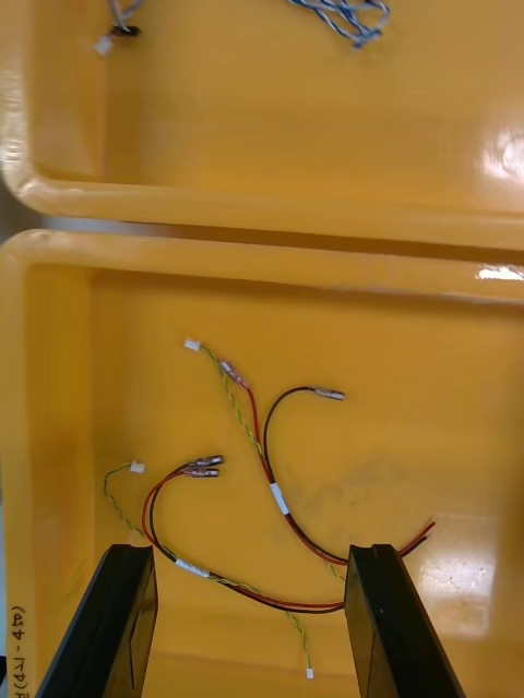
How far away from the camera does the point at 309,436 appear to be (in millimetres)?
264

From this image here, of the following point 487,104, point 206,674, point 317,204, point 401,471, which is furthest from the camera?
point 206,674

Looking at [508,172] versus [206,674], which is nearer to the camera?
[508,172]

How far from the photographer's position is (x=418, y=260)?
17.9 cm

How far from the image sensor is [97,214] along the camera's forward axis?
0.184 m

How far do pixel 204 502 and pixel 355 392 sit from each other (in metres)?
0.119

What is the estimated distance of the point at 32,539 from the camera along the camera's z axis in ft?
0.713

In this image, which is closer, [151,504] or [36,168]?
[36,168]

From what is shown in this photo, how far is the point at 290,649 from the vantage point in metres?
0.296

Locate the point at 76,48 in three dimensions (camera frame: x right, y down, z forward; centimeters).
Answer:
(-8.5, -14.5, 20.5)

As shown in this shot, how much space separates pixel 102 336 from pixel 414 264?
18.0 centimetres

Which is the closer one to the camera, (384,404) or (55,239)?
(55,239)

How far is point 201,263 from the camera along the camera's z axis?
185mm

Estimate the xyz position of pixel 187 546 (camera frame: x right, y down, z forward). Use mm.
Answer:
(-43, 131, 284)

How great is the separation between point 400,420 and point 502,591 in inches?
5.48

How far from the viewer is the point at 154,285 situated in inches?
9.95

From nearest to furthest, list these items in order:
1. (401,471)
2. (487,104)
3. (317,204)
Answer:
1. (317,204)
2. (487,104)
3. (401,471)

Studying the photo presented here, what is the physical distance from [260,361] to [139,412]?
0.270 feet

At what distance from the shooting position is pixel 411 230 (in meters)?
0.178

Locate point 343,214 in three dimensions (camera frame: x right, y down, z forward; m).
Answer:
(0.038, -0.056, 0.179)

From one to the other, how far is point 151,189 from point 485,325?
0.643 feet

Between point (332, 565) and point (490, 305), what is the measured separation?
19.0cm

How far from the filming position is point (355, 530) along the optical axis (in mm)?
275
